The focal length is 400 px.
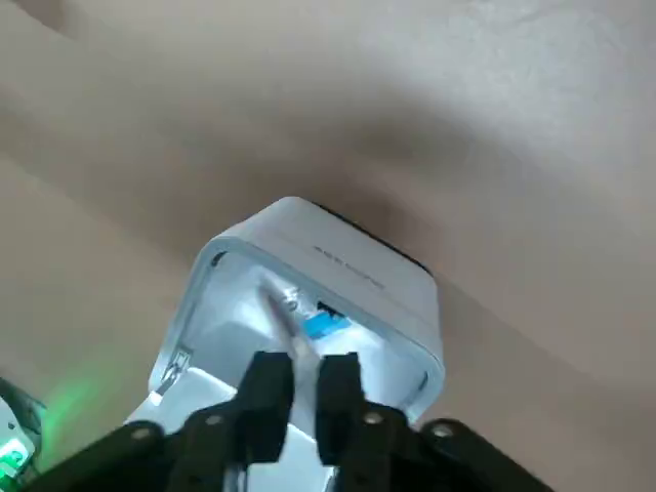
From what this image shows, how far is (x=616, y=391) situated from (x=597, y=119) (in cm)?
21.3

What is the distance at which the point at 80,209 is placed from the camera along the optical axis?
1.222ft

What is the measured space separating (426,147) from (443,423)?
8.69 inches

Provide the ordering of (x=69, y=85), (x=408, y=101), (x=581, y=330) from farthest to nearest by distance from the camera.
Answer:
(x=69, y=85) → (x=581, y=330) → (x=408, y=101)

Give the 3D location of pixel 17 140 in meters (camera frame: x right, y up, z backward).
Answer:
(-0.288, 0.101, -0.361)

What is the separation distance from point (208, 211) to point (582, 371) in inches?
13.14

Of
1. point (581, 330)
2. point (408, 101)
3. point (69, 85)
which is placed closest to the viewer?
point (408, 101)

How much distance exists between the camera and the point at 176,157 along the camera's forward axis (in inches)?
13.00

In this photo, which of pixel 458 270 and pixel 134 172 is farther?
pixel 134 172

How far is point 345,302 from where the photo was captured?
20.8 cm

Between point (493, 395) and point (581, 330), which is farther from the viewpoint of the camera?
point (493, 395)

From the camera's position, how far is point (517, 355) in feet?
1.056

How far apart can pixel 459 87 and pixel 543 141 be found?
0.067 meters

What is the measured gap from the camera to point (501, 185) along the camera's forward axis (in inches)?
10.98

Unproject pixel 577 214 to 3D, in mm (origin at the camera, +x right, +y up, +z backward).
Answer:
(172, 25, -274)

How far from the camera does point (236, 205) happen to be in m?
0.333

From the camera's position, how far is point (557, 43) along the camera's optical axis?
0.796 ft

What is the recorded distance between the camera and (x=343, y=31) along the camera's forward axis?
0.268 metres

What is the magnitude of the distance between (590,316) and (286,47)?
0.299 metres

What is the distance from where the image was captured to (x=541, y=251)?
0.289 m

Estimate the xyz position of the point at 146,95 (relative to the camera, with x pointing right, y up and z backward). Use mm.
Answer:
(-149, 125, -317)

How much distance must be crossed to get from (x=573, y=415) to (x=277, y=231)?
294 millimetres

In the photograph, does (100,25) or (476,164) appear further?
(100,25)
